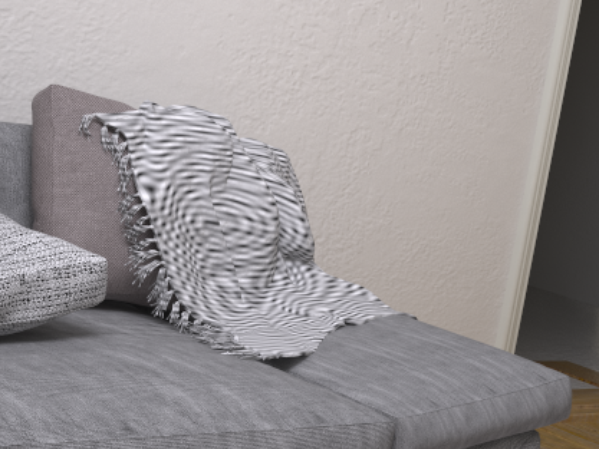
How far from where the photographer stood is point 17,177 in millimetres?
2413

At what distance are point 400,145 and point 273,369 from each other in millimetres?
1438

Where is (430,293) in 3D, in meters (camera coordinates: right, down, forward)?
(0.37, 0.20, 3.62)

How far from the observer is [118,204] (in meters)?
2.35

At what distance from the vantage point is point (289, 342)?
225 cm

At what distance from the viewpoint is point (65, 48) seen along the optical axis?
9.16 ft

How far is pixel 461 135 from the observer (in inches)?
141

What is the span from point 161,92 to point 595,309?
4662 mm

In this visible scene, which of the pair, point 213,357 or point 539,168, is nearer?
point 213,357

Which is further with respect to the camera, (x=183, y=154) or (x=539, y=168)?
(x=539, y=168)

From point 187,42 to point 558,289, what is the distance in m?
4.92

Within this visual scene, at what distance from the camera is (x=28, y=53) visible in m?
2.74

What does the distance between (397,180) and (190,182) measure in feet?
3.69

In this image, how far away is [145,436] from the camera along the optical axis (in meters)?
1.71

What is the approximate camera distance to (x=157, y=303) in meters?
2.31

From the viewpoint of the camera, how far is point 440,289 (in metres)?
3.64

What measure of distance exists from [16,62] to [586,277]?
16.9 ft

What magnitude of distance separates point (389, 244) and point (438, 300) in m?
0.27

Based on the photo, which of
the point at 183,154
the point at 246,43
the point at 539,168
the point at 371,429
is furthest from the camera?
the point at 539,168

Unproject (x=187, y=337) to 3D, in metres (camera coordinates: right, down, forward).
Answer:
(-0.19, 0.19, 2.23)

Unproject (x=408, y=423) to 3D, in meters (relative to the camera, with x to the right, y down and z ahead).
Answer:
(0.17, 0.31, 2.00)

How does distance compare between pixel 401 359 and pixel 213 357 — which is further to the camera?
pixel 401 359

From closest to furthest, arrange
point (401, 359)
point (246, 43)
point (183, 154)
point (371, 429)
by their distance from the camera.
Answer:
point (371, 429) → point (401, 359) → point (183, 154) → point (246, 43)
